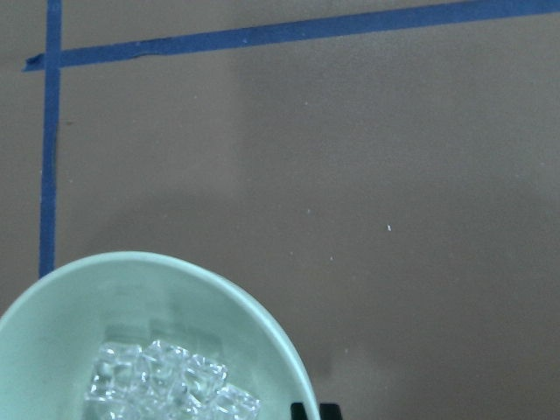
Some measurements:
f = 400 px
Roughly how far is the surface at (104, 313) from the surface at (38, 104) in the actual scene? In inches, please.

around 5.2 in

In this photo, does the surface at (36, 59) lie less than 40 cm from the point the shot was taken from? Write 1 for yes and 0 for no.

1

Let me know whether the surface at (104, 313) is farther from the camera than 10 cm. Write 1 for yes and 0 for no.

1

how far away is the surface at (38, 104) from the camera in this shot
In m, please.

around 0.231 m

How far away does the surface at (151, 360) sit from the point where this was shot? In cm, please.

around 18.8 cm

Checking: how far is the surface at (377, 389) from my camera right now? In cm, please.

around 18.6 cm

